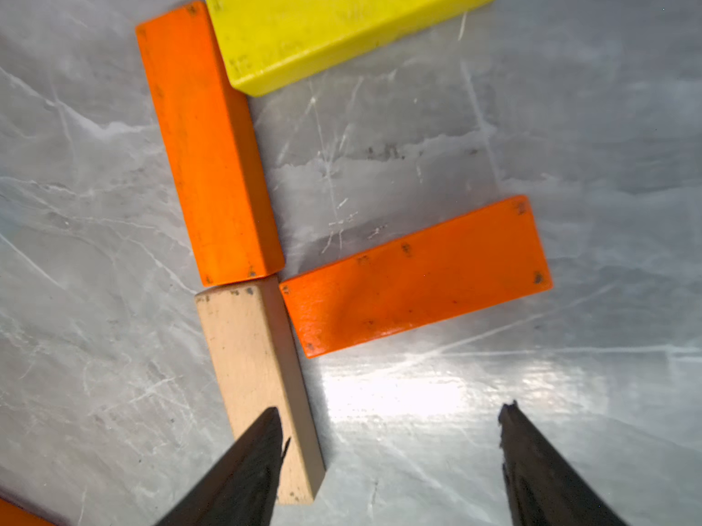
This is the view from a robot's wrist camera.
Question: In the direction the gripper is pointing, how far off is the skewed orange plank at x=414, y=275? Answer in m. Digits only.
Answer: 0.027

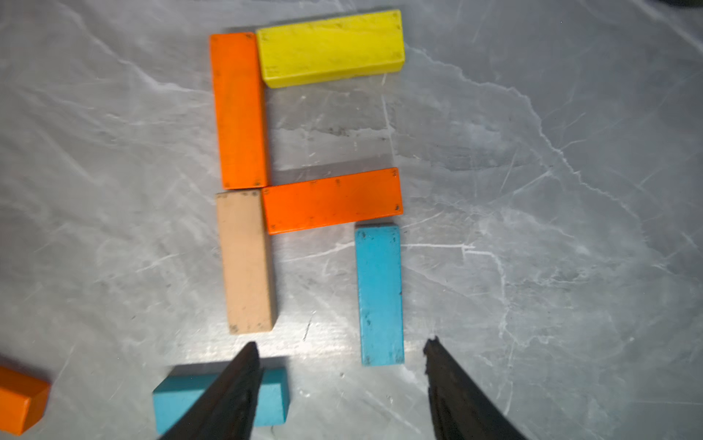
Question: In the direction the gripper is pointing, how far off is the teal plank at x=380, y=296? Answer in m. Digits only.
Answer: 0.065

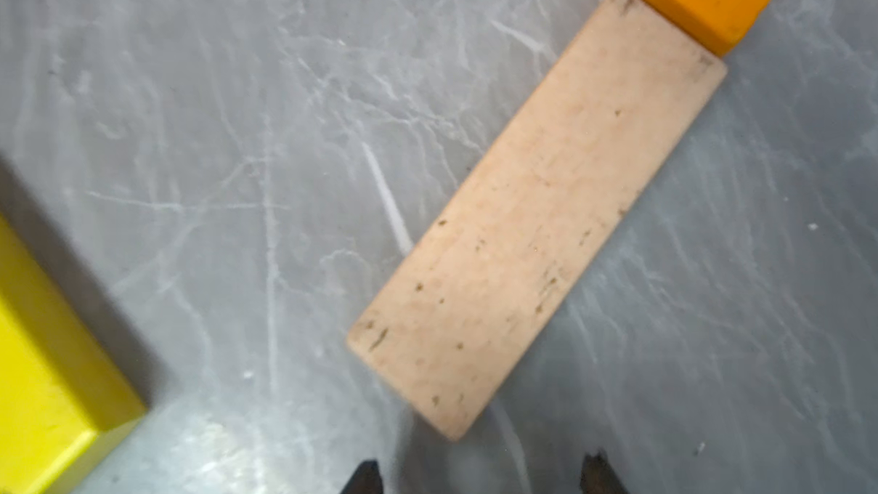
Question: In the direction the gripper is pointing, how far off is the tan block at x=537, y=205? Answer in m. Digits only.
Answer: 0.027

